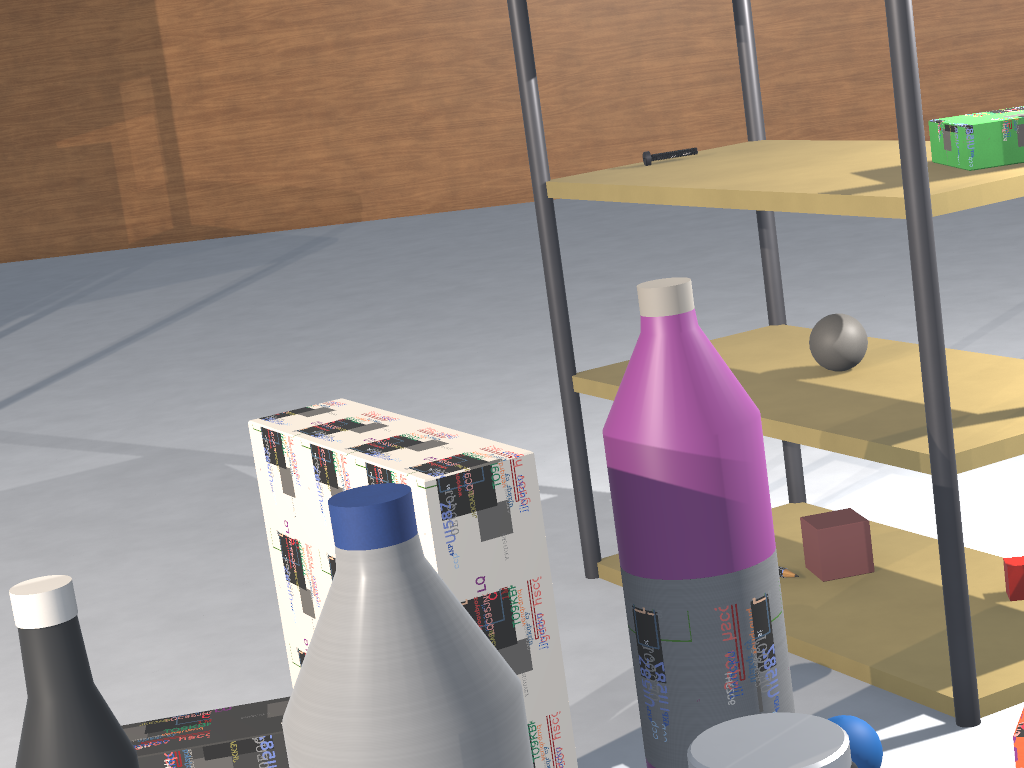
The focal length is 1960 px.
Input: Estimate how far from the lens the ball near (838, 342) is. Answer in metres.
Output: 1.42 meters.
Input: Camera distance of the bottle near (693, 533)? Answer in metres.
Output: 1.05 meters.
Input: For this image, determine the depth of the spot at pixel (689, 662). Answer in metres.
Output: 1.07 meters.
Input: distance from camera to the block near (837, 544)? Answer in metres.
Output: 1.47 meters.
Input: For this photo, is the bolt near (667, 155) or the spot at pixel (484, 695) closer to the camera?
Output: The spot at pixel (484, 695).
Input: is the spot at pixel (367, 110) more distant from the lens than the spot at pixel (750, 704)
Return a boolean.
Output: True
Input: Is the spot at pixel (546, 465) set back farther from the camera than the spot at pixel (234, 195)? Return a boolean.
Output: False
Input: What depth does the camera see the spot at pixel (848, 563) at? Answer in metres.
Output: 1.47 meters.
